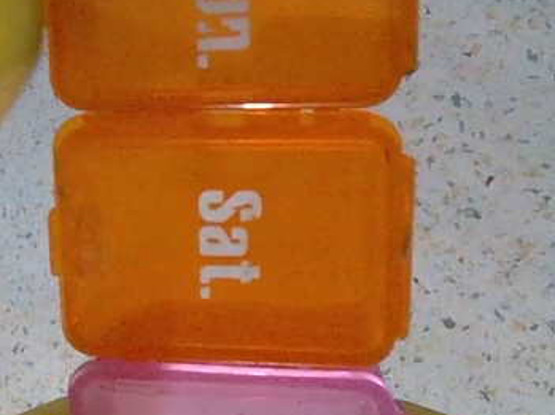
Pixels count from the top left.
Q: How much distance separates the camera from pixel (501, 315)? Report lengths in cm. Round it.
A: 20cm
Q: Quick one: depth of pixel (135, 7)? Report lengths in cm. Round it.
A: 6cm
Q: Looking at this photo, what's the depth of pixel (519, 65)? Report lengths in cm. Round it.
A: 21cm
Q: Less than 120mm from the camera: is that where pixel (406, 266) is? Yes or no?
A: Yes
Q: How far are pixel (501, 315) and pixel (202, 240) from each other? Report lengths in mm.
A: 159mm
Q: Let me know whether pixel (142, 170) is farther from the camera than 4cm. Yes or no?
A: Yes
